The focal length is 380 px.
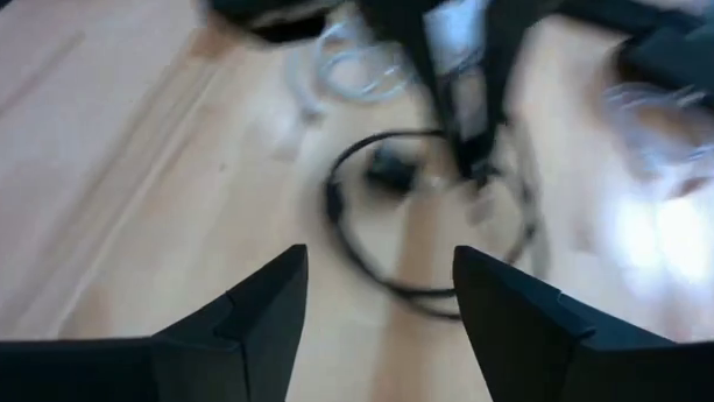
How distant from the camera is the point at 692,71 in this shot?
0.374 m

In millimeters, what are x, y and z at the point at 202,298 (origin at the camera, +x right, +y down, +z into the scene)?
(-98, 62, 239)

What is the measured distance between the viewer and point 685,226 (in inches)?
13.18

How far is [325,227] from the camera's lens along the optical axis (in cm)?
27.7

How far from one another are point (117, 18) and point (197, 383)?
16.25 inches

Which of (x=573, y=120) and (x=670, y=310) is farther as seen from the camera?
(x=573, y=120)

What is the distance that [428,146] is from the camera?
0.331 metres

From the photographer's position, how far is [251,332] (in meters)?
0.061

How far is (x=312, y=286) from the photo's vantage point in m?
0.254

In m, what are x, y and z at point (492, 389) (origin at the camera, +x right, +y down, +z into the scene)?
(0.030, 0.043, 0.085)

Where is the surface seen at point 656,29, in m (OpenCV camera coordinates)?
(0.309, -0.176, 0.388)

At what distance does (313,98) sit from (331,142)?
51mm

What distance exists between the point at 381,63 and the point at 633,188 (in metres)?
0.263

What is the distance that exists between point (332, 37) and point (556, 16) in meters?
0.297

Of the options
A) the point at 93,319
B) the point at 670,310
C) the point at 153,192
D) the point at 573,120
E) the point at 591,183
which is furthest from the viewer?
the point at 573,120

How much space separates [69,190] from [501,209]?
12.72 inches

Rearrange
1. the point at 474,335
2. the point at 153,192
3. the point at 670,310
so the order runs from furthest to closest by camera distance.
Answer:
the point at 670,310 > the point at 153,192 > the point at 474,335

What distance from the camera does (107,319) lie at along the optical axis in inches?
8.81

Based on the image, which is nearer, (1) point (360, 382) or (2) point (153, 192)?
(1) point (360, 382)

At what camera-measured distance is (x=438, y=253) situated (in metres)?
0.282

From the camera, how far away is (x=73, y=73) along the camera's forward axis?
0.307m

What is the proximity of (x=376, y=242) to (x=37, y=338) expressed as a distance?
213mm

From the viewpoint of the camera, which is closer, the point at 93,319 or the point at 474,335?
the point at 474,335
